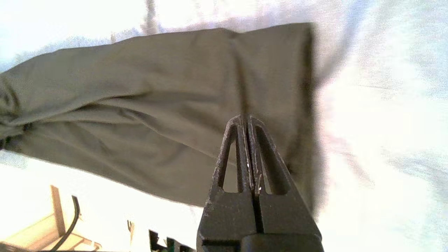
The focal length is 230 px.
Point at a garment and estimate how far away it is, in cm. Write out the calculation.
Location: (123, 106)
Opposite edges: (155, 35), (157, 195)
Size in the image = √((157 − 155)² + (195 − 35)²) = 160 px
True size ≈ 20.6 cm
Distance = focal length × true size ÷ size in the image = 230 × 20.6 ÷ 160 = 29.6 cm
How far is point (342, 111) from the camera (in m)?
0.205
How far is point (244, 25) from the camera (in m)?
0.225
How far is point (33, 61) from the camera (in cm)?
32.0
